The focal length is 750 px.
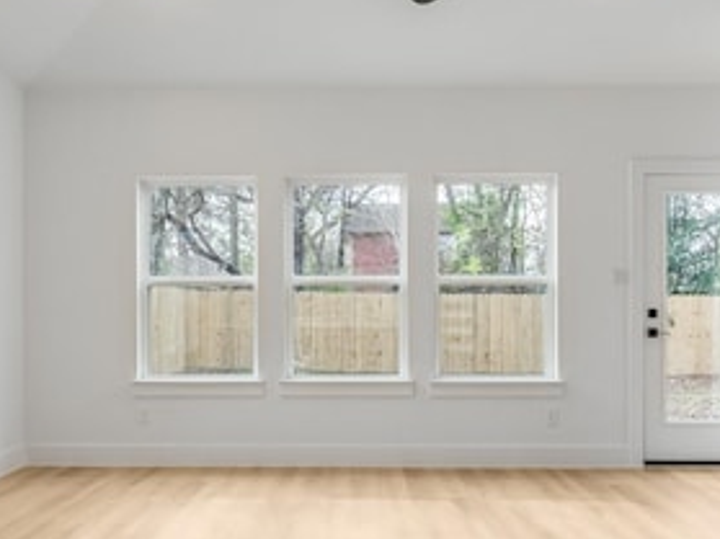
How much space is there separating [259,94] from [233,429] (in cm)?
229

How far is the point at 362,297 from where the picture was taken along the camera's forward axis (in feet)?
17.1

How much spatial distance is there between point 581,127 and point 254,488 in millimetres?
3203

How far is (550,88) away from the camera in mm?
5183

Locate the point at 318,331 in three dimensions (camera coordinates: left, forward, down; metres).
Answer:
(0.29, 5.17, 0.44)

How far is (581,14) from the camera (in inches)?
179

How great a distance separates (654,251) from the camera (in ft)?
16.9

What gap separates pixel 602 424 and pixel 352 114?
2691 millimetres

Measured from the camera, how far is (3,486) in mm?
4385

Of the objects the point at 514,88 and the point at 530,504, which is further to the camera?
the point at 514,88

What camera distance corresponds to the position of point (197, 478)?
465cm

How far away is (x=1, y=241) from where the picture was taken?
4752mm

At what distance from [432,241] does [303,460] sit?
1726 millimetres

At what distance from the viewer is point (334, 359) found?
203 inches

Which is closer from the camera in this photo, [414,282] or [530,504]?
[530,504]

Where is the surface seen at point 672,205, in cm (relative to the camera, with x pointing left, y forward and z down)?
(-212, 520, -43)

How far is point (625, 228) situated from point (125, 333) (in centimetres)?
345

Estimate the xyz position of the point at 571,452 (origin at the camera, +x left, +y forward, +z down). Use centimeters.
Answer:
(-142, 502, 124)

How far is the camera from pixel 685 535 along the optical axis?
138 inches

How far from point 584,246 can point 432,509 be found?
2.16m
